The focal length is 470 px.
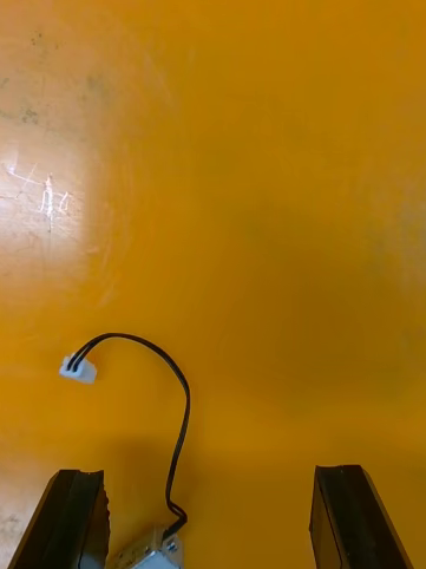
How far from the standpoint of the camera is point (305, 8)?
119mm

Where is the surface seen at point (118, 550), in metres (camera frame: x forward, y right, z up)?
(0.130, -0.026, -0.073)

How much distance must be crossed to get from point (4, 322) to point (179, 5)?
0.307 feet

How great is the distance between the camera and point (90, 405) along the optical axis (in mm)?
125

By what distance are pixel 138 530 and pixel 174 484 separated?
0.016m

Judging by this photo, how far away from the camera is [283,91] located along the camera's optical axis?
0.397 ft

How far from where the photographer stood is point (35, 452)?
0.124 metres

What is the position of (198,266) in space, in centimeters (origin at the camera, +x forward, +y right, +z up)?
(12.4, -0.4, 0.5)

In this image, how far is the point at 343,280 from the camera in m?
0.129

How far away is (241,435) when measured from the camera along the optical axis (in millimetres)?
130

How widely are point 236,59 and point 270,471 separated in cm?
11.3

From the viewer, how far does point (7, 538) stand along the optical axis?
0.126m

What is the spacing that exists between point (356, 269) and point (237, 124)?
0.051 metres

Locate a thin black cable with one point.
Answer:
(187,417)

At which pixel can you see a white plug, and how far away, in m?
[79,372], 0.119 m

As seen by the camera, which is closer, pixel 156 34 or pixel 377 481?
pixel 156 34

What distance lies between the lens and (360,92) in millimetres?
123
